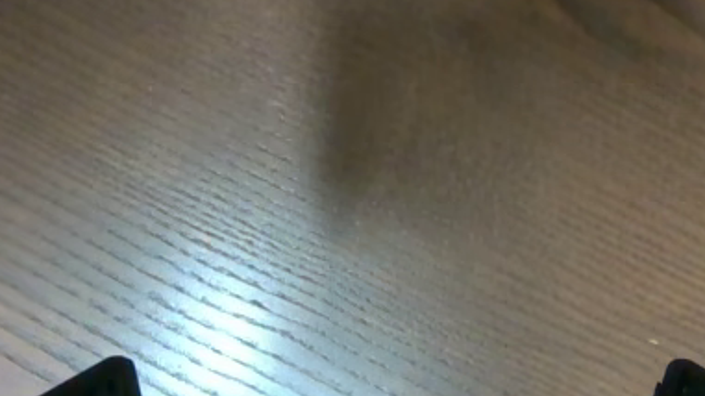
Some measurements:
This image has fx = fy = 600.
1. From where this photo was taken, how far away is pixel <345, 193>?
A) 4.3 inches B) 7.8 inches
B
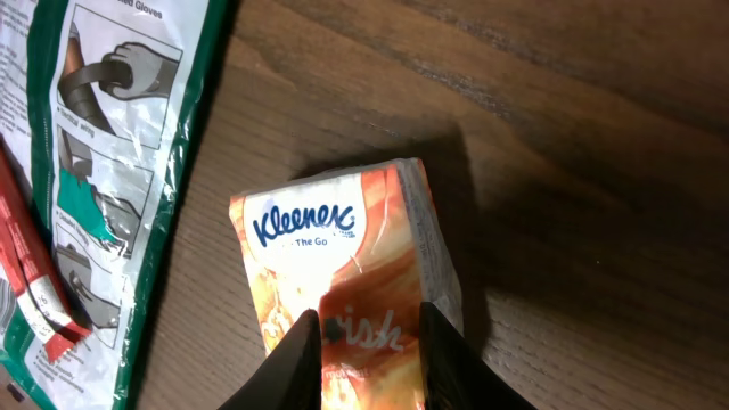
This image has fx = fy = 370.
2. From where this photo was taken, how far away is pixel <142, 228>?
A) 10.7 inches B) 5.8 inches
B
